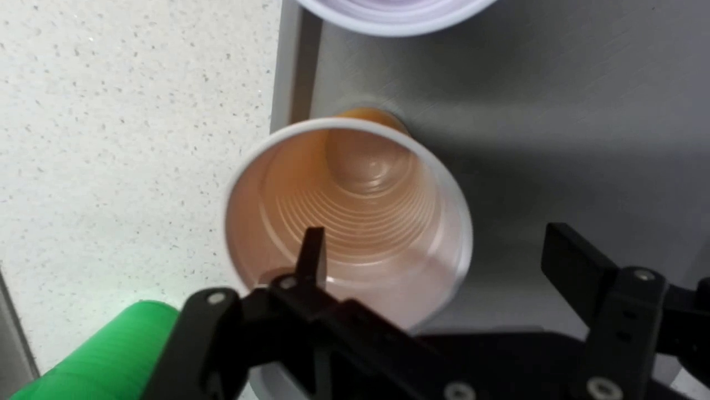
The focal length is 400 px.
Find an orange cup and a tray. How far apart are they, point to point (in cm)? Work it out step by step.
Orange cup: pixel (371, 222), depth: about 22.8 cm
Tray: pixel (582, 110), depth: about 23.6 cm
Gap across the image: about 13.9 cm
Depth gap = 23.6 - 22.8 = 0.8 cm
Distance = sqrt(gap across the image^2 + depth gap^2) = sqrt(13.9^2 + 0.8^2) = 13.9 cm
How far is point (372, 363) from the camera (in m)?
0.08
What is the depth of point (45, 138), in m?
0.27
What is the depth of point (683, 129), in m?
0.24
